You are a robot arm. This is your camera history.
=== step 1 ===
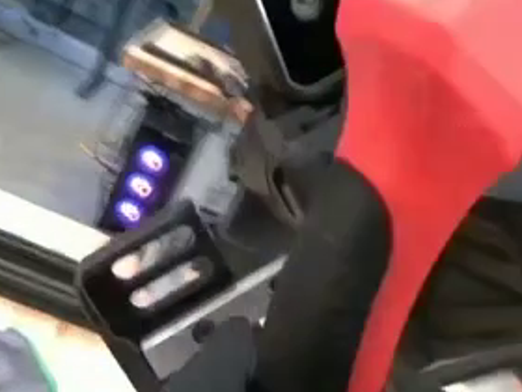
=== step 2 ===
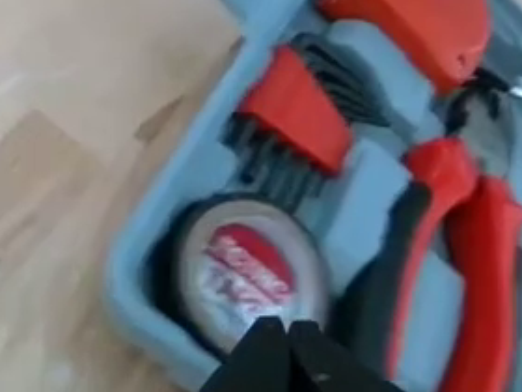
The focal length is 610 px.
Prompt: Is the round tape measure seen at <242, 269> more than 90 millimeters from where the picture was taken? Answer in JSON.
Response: {"result": true}

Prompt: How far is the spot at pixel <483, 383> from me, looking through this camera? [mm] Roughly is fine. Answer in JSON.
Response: {"result_mm": 167}

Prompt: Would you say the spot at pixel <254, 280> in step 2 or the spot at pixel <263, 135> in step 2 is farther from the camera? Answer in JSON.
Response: {"result": "spot at pixel <263, 135> in step 2"}

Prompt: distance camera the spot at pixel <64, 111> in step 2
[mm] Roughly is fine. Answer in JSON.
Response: {"result_mm": 155}

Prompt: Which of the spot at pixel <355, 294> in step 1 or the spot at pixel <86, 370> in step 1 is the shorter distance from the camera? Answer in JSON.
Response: {"result": "spot at pixel <355, 294> in step 1"}

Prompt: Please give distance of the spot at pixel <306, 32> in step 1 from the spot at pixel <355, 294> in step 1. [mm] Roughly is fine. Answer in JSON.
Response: {"result_mm": 114}

